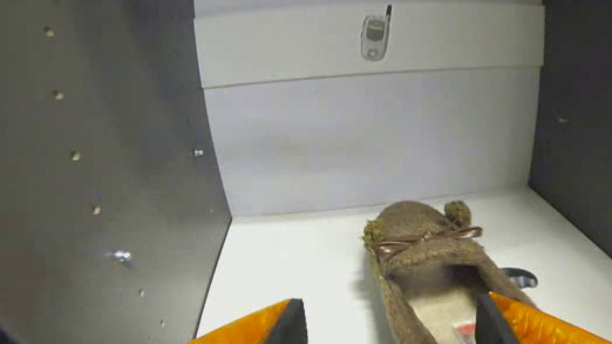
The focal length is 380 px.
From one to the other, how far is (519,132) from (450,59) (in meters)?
0.125

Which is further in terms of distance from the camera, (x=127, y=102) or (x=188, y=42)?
(x=188, y=42)

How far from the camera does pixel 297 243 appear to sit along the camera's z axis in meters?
0.356

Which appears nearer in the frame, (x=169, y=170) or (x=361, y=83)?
(x=169, y=170)

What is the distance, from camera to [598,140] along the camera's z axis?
0.252m

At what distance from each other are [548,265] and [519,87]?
207mm

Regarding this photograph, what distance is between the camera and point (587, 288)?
0.221m

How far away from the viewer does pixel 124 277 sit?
0.182m

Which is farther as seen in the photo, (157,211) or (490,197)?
(490,197)

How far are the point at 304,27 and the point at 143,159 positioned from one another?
0.191 meters

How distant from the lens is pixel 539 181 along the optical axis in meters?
0.363

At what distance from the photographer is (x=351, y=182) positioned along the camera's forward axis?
15.38 inches

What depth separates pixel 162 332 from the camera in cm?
20.5

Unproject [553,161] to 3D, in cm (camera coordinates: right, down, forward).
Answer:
(24.9, -0.9, 33.1)

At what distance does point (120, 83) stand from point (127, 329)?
0.491 feet

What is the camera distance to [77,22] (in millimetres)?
148

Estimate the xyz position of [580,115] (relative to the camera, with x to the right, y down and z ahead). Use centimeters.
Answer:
(24.0, -5.5, 27.3)
